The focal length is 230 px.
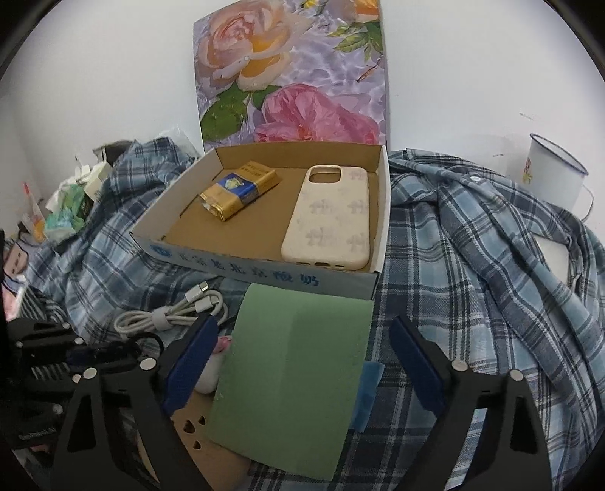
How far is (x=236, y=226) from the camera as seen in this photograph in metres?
0.231

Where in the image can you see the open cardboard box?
(382,212)

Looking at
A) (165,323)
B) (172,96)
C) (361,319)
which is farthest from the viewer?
(172,96)

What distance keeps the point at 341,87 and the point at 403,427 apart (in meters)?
0.326

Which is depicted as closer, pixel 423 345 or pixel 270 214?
pixel 423 345

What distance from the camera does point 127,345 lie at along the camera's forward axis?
0.113 m

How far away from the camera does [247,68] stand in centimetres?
24.5

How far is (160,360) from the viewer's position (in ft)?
0.223

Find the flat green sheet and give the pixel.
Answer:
(295, 378)

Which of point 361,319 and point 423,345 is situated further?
point 361,319

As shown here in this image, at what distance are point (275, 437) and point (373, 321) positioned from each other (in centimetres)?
9.7

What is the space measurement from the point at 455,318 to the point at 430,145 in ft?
0.932

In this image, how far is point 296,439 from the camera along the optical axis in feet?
0.257

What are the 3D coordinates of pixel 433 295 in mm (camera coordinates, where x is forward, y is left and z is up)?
(148, -95, -31)

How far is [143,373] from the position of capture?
0.059 m

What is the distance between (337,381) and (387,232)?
97 mm

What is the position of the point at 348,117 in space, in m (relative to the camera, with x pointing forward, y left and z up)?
(0.246, -0.056, 0.165)

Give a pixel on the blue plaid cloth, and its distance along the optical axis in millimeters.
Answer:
(473, 264), 148 millimeters

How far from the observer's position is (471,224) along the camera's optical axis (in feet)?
0.520

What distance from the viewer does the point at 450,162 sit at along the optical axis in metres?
0.225
